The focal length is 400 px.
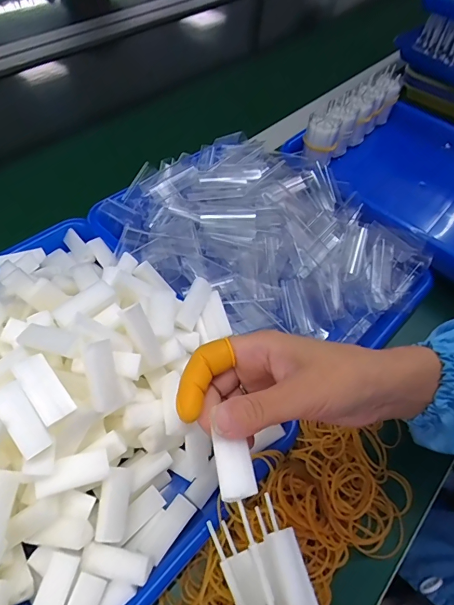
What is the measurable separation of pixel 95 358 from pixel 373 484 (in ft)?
0.795

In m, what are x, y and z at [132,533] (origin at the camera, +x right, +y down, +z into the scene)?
(-0.067, 0.164, 0.283)

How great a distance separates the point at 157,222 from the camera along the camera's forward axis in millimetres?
450

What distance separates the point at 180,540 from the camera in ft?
0.937

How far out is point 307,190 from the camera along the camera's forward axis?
1.412 ft

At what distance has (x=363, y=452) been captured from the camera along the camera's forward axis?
0.330 metres

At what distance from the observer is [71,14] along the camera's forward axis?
178.7 cm

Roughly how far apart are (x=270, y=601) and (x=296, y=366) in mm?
116

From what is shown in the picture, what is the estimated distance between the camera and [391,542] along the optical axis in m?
0.317

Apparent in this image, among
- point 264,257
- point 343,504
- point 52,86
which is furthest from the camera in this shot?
point 52,86

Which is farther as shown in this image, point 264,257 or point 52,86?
point 52,86

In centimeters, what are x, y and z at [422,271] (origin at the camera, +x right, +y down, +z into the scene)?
(22.2, -3.5, 45.2)

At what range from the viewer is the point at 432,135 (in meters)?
0.603

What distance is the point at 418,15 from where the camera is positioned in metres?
0.658

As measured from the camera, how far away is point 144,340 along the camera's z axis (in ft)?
0.957

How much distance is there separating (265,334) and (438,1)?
2.334 ft

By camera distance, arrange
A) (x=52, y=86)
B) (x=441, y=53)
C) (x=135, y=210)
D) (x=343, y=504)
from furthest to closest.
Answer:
(x=52, y=86)
(x=441, y=53)
(x=135, y=210)
(x=343, y=504)

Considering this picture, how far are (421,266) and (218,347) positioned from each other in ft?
1.027

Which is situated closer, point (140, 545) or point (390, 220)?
point (140, 545)

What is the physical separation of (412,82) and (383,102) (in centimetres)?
22.2

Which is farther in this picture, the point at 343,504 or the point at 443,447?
the point at 343,504

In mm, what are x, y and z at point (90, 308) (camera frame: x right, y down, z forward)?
(-103, 5, 301)

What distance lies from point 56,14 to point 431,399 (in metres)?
2.230
